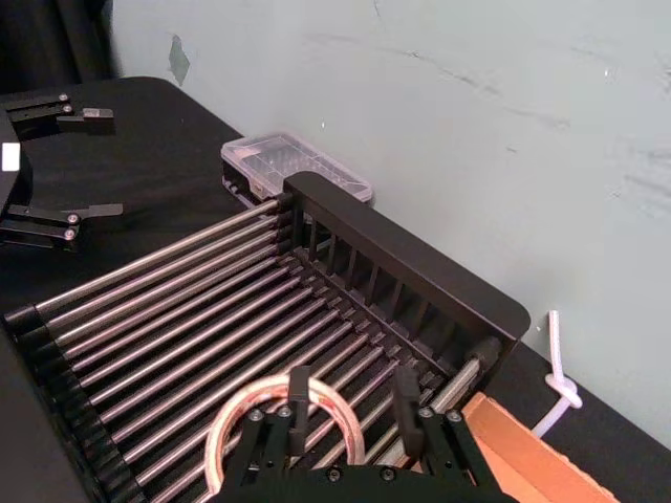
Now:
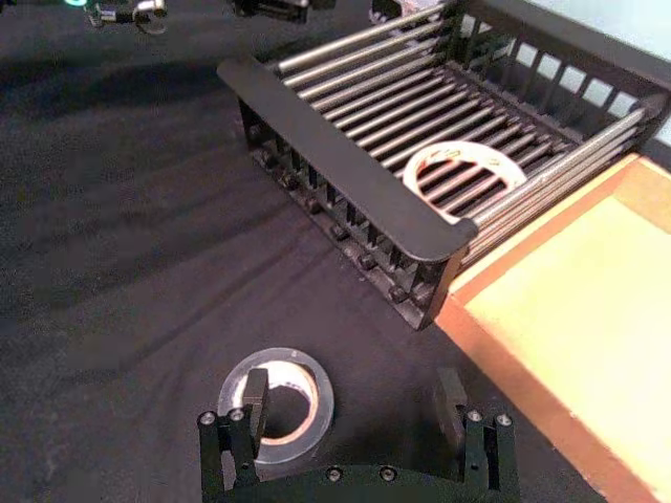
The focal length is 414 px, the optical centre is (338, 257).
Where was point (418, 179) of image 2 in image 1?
[233, 437]
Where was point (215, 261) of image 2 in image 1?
out of view
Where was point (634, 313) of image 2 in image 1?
out of view
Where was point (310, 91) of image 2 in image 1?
[101, 317]
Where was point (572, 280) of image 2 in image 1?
out of view
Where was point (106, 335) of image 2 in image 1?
out of view
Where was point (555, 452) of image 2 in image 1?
out of view
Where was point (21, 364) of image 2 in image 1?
out of view
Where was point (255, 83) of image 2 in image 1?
out of view
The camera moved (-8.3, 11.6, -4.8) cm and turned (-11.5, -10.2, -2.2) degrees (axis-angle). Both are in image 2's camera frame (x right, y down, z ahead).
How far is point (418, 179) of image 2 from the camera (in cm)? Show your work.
In image 1: (233, 437)
Lens distortion: small
Without the rotation = (233, 437) rotated by (11.5, 10.2, 2.2) degrees = (308, 339)
Shift in y = 339 - 179 = 160 px
Pixels from centre = 339 - 257 = 82 px
Depth = (focal length · move down - pixels from centre · move ahead) / shift = (414 · 11.6 - 82 · (-4.8)) / 160 = (4802.4 - (-393.6)) / 160 = 5196 / 160 = 32.5 cm
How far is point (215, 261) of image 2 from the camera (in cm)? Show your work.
In image 1: out of view, so can't triangulate
Estimated depth ≈ 29.4 cm
